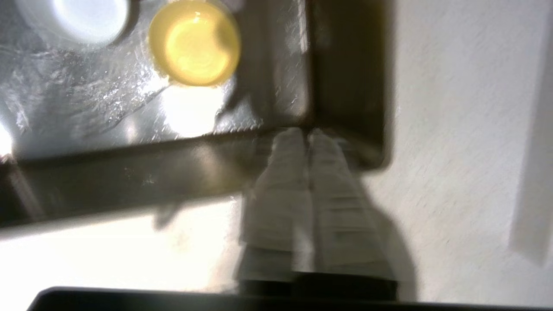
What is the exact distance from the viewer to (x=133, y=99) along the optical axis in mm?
413

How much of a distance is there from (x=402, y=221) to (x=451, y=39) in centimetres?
19.0

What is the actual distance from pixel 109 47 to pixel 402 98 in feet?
1.285

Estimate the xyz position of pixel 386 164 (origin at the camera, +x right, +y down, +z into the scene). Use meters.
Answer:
(0.110, 0.009, 0.282)

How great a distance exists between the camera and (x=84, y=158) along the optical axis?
1.343ft

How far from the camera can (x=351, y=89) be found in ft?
1.052

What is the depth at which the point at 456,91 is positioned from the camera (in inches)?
11.03

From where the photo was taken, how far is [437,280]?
33.0cm

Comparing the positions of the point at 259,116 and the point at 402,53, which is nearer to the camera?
the point at 402,53

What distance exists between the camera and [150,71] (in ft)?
1.339

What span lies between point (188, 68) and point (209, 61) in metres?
0.032

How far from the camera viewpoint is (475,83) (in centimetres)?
28.5

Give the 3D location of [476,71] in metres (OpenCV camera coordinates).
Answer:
(0.203, -0.086, 0.283)

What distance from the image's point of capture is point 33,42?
14.58 inches

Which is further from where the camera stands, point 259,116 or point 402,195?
point 259,116

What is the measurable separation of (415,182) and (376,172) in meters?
0.047

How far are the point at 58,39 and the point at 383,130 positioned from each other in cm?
43.6

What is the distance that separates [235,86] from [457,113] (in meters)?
0.299

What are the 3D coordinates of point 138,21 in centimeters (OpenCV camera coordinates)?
(-19.8, -19.0, 39.2)

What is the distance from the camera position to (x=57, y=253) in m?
0.232

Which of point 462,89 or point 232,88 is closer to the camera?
point 462,89
